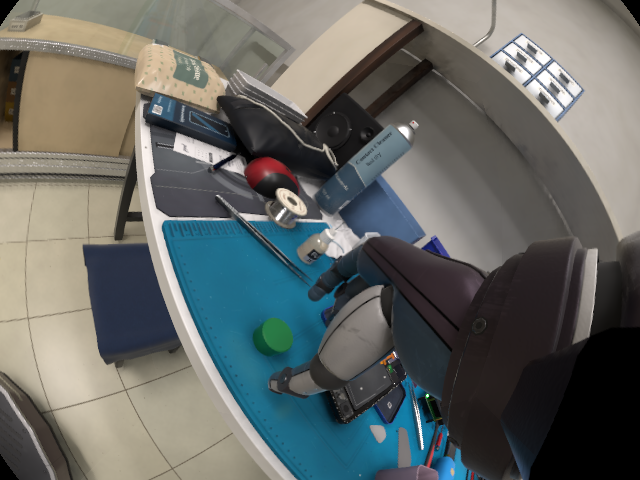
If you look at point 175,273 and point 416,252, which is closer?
point 416,252

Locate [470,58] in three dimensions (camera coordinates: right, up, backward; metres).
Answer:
(0.377, 0.455, -0.366)

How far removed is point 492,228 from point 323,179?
0.534 metres

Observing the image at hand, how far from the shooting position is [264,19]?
3.410 feet

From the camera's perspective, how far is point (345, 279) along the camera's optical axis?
0.151 m

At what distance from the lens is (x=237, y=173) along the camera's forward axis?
0.999ft

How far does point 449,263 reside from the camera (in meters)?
0.067

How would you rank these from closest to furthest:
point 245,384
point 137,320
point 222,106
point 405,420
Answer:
1. point 245,384
2. point 405,420
3. point 222,106
4. point 137,320

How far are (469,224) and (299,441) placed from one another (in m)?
0.708

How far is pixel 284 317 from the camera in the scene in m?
0.211

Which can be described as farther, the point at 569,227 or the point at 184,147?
the point at 569,227

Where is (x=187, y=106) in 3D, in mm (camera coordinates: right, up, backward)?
(-206, 207, -278)

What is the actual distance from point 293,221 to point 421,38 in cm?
70.1

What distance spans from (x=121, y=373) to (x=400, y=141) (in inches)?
39.56

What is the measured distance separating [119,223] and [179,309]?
86.5cm

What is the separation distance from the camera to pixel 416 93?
0.659 m

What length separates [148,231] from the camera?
17.1 cm

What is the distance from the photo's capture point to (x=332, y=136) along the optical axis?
556 mm

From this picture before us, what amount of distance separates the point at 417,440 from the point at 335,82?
0.794 metres

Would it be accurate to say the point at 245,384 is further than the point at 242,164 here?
No

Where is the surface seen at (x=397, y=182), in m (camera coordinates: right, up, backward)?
(0.258, 0.192, -0.729)

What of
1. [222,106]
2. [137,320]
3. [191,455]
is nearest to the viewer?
[222,106]

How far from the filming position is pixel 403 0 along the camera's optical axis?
0.601 m
